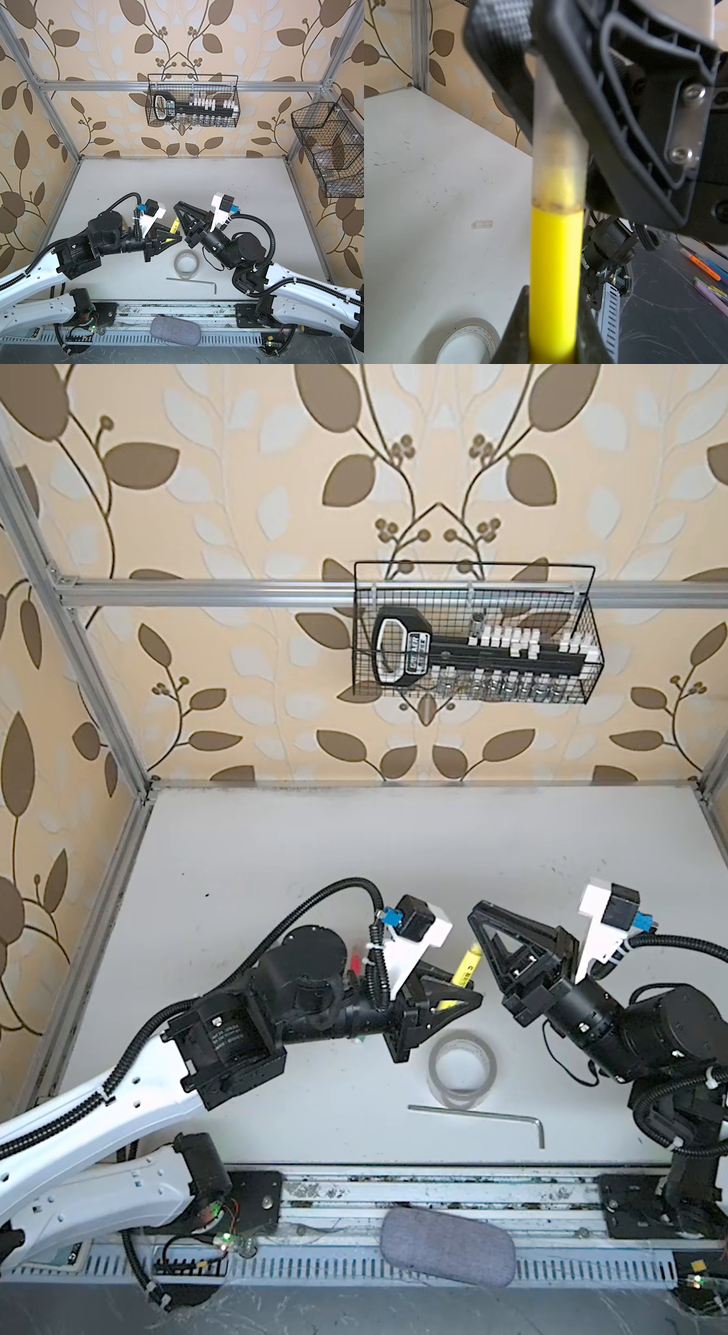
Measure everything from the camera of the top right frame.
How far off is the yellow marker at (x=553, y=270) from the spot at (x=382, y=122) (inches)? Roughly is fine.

27 inches or so.

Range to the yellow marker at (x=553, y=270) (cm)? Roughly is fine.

5 centimetres from the camera.

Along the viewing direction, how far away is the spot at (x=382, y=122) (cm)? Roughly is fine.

Somewhere near 56 centimetres.

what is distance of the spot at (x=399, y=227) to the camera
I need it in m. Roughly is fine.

0.39 metres.

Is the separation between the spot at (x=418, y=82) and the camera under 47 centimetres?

no

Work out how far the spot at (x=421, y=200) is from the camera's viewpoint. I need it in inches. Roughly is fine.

I'd say 18 inches.

